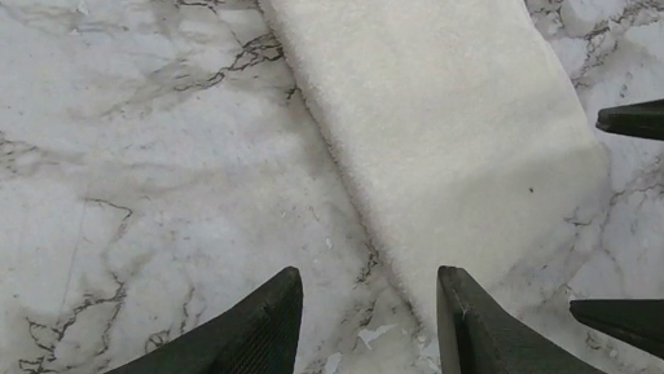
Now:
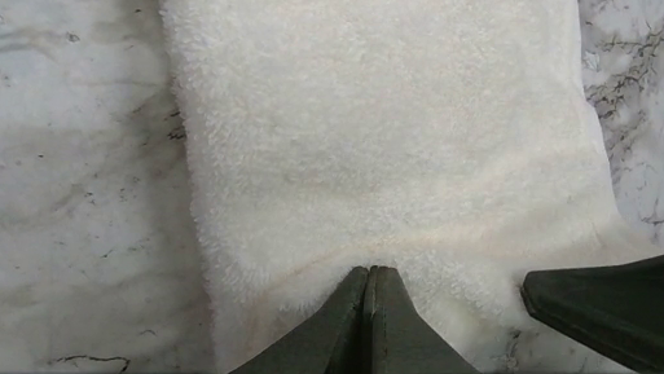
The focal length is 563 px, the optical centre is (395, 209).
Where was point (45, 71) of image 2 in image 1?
[109, 44]
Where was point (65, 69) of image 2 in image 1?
[119, 44]
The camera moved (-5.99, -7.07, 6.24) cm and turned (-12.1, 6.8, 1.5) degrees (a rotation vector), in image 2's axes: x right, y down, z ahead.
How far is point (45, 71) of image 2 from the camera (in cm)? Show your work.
Same point in image 1: (109, 44)
Lens distortion: small
Corrected for the turn = (109, 44) rotated by (12.1, -6.8, -1.5) degrees = (-21, -105)
Shift in y = -105 − 71 = -176 px
Pixels from centre = -105 − 209 = -314 px
Depth = (focal length × move down − pixels from centre × move ahead) ÷ shift = (563 × (-7.07) − (-314) × 6.24) ÷ (-176) = (-3980.41 − (-1959.36)) ÷ (-176) = -2021.05 ÷ (-176) = 11.5 cm
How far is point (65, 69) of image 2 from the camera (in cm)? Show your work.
Same point in image 1: (119, 44)
Lens distortion: small
Corrected for the turn = (119, 44) rotated by (12.1, -6.8, -1.5) degrees = (-8, -105)
Shift in y = -105 − 69 = -174 px
Pixels from centre = -105 − 209 = -314 px
Depth = (focal length × move down − pixels from centre × move ahead) ÷ shift = (563 × (-7.07) − (-314) × 6.24) ÷ (-174) = (-3980.41 − (-1959.36)) ÷ (-174) = -2021.05 ÷ (-174) = 11.6 cm
